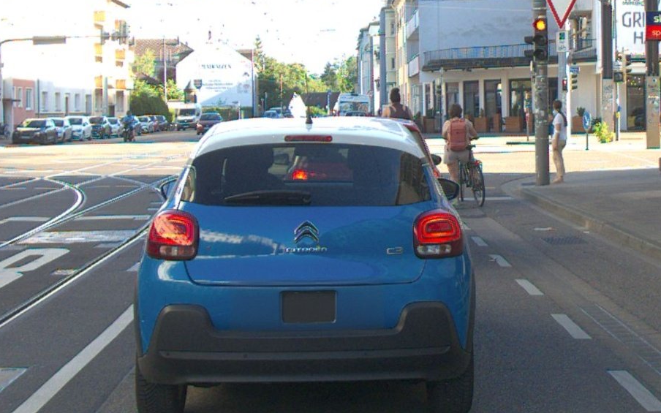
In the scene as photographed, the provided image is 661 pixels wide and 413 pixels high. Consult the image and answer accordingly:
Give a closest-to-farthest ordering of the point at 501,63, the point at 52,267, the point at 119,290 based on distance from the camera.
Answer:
the point at 119,290 → the point at 52,267 → the point at 501,63

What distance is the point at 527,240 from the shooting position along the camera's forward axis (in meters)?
14.6

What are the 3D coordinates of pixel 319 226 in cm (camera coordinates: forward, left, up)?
(564, 5, -9)

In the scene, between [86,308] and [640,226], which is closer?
[86,308]

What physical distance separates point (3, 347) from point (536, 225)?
9.58m

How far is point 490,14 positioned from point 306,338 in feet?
227

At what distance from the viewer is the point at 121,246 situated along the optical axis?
46.0ft

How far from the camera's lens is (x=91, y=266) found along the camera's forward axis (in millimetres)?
12276

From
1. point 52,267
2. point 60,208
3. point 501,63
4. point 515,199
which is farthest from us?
point 501,63

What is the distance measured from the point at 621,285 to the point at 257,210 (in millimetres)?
5641

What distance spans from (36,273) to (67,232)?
4057mm

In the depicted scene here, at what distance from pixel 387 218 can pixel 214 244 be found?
2.71ft

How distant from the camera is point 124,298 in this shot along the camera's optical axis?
33.3 feet

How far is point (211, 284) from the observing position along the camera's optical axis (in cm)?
562

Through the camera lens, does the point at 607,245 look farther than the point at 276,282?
Yes

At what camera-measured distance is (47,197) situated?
72.1ft

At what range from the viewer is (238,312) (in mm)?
5579

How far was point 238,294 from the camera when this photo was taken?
18.3 ft

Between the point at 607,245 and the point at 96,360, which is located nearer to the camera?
the point at 96,360

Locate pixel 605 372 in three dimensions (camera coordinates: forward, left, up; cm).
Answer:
(704, -164, -95)

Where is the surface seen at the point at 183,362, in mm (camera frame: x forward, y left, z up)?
(5545, 666, -674)

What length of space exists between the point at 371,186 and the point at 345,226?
0.75 ft

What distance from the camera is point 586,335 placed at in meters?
8.29
